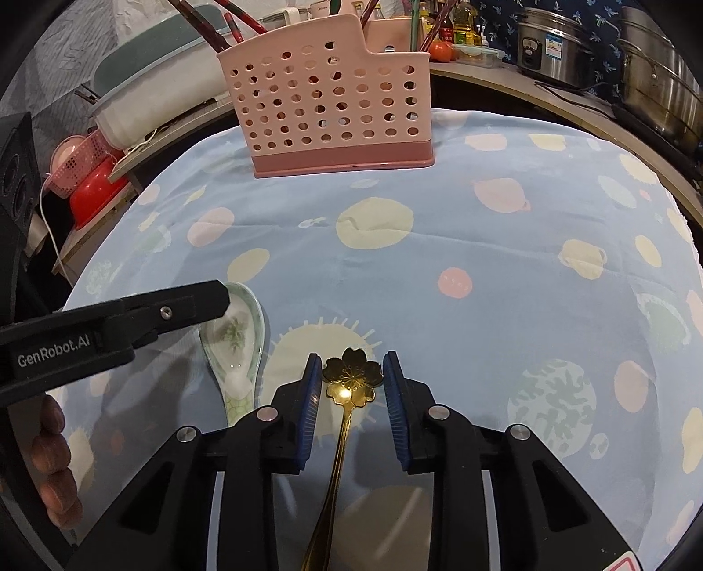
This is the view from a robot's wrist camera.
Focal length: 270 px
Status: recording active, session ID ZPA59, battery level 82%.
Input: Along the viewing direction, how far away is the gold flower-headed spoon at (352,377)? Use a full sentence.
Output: Looking through the camera, the gold flower-headed spoon at (352,377) is about 125 millimetres away.
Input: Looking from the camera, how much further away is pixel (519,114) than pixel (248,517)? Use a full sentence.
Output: The additional distance from the camera to pixel (519,114), beyond pixel (248,517), is 397 millimetres.
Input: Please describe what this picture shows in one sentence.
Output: A black two-fingered gripper is positioned around a gold flower-shaped spoon on a light blue patterned cloth, with a pale spoon to the left, a pink basket of utensils behind, and kitchen items in the background.
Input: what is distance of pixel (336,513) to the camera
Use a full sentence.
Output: From where the picture was taken, pixel (336,513) is about 90 millimetres away.
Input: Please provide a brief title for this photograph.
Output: Utensils on a Patterned Tablecloth
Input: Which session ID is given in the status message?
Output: The session ID is ZPA59.
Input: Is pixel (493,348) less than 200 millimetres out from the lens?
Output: Yes
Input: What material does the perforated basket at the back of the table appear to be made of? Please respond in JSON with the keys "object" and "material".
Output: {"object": "perforated basket", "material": "plastic"}
